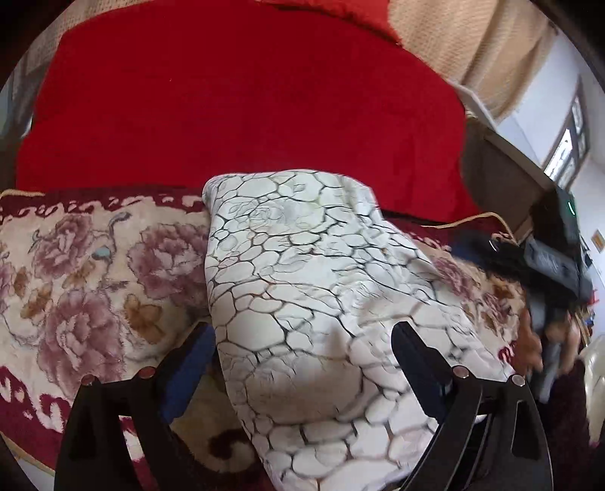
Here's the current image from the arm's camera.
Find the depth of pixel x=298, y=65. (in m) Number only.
0.397
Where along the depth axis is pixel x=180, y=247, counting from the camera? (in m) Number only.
0.289
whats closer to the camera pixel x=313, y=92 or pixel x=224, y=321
pixel x=224, y=321
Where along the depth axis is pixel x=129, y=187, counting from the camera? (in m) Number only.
0.329
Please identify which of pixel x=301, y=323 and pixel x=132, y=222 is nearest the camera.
pixel x=301, y=323
